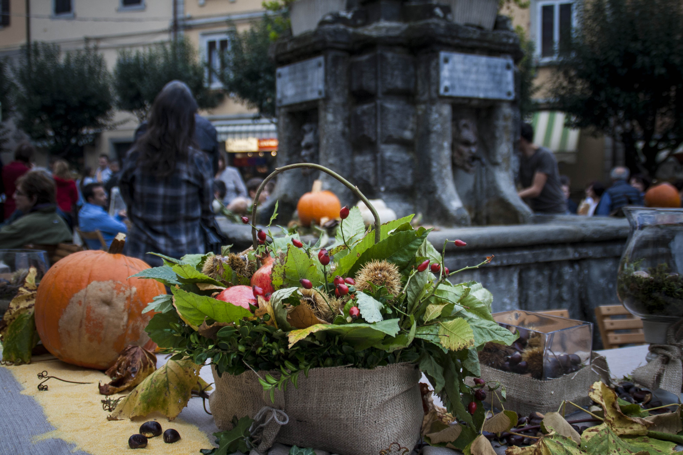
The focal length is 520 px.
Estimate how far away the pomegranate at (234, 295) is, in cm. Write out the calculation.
Endpoints: (220, 292), (257, 305)
Real size ≈ 8.5 cm
Size in pixels = √((257 − 220)² + (305 − 292)²) = 39 px
Depth = focal length × real size ÷ size in pixels = 520 × 8.5 ÷ 39 = 113.3 cm
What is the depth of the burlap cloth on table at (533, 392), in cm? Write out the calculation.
Endpoints: (481, 377), (601, 378)
Real size ≈ 30.4 cm
Size in pixels = √((601 − 481)² + (378 − 377)²) = 120 px
Depth = focal length × real size ÷ size in pixels = 520 × 30.4 ÷ 120 = 131.7 cm
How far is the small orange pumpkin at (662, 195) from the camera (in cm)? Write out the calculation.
Endpoints: (644, 196), (679, 196)
Real size ≈ 33.8 cm
Size in pixels = 679 − 644 = 35 px
Depth = focal length × real size ÷ size in pixels = 520 × 33.8 ÷ 35 = 502.2 cm
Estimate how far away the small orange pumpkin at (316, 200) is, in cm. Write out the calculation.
Endpoints: (332, 192), (301, 224)
Real size ≈ 28.9 cm
Size in pixels = √((332 − 301)² + (224 − 192)²) = 45 px
Depth = focal length × real size ÷ size in pixels = 520 × 28.9 ÷ 45 = 334.0 cm
